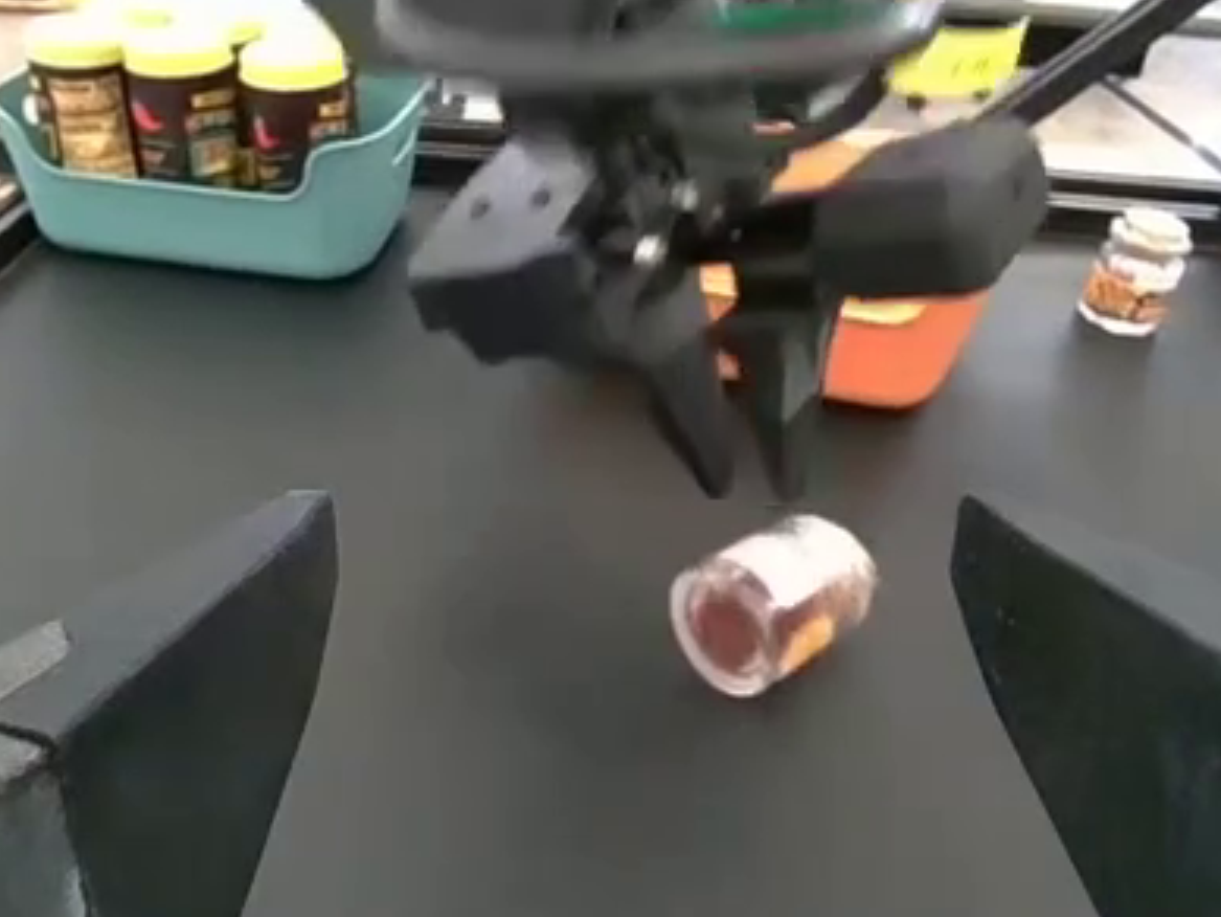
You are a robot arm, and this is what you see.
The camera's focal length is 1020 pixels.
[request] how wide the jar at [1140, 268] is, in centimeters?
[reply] Roughly 3.9 centimeters.
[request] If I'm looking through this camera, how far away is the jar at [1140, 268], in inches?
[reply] Roughly 20.5 inches from the viewpoint.
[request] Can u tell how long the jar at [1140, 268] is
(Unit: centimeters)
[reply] 6.5 centimeters.
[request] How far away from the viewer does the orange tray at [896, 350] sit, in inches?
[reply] 17.1 inches or so.
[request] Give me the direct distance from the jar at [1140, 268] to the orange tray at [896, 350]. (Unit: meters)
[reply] approx 0.183 meters
